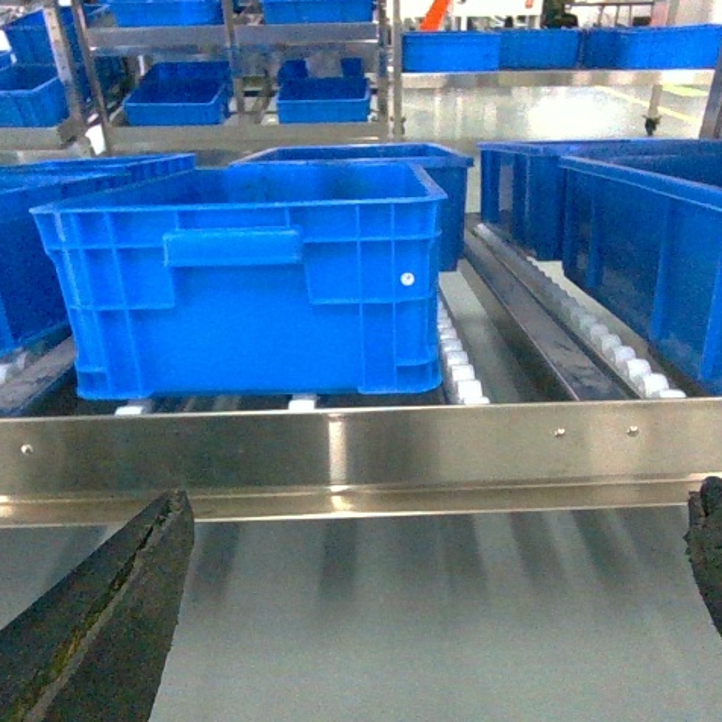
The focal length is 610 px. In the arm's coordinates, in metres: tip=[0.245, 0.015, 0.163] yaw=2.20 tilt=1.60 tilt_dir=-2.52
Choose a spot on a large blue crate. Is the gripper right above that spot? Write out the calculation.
Large blue crate: pixel (260, 278)
Where the gripper would land: below the image
Error right in the image ≈ -0.104 m
Error up in the image ≈ 0.367 m
Image right, in the arm's axes = (cos(yaw), sin(yaw)) = (cos(2.20), sin(2.20)) = (-0.589, 0.808)
Image up, in the arm's axes = (-sin(yaw), cos(yaw)) = (-0.808, -0.589)
Move = error right · image right + error up · image up = -0.104 · (-0.589, 0.808) + 0.367 · (-0.808, -0.589) = (-0.235, -0.300) m
New position = tip + move = (0.245, 0.015) + (-0.235, -0.300) = (0.010, -0.285) m
Distance to move = √((-0.235)² + (-0.300)²) = 0.381 m
Lined up (within 0.02 m)? 0.381 ≥ 0.02, so no
